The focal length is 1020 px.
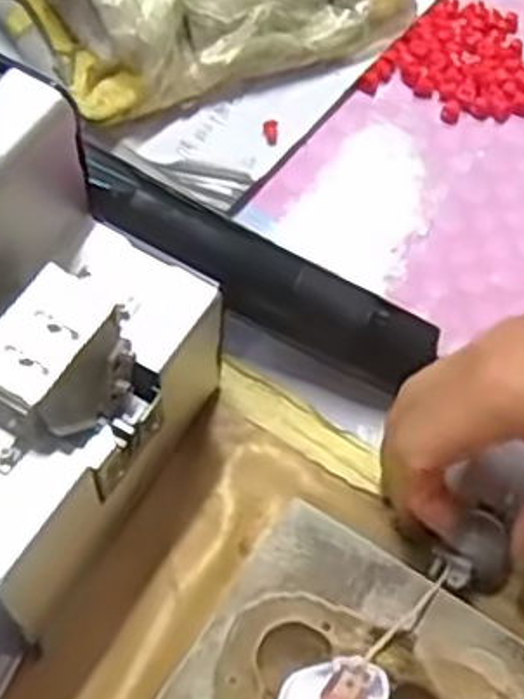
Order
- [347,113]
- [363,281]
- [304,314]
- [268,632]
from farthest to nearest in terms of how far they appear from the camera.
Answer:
[347,113], [363,281], [304,314], [268,632]

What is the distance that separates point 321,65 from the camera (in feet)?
1.666

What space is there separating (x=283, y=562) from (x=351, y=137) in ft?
0.740

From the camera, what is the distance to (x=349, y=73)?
51.1 centimetres

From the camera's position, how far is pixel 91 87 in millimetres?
473

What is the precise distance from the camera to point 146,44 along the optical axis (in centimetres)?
46.1

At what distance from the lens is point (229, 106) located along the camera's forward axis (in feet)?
1.621

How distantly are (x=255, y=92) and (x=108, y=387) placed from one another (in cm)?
21.6

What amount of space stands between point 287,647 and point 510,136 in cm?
28.3

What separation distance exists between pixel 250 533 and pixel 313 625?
0.053 metres

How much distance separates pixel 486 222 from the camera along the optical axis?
1.559 ft

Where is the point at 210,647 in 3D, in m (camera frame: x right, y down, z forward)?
(-0.017, 0.100, 0.356)

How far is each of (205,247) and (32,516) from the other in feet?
0.442

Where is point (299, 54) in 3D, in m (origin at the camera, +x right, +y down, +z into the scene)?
(0.019, -0.149, 0.504)

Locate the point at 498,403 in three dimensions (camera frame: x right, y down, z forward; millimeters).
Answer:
(76, 17, 327)

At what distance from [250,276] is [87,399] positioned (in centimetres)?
10.4

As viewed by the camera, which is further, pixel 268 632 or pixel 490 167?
pixel 490 167

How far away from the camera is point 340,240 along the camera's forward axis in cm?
47.0

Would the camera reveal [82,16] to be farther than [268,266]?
Yes

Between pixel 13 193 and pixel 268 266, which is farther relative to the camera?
pixel 268 266

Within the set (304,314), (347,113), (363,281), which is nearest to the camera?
(304,314)

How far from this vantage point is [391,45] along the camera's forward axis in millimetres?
523

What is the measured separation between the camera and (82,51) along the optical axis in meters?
0.481
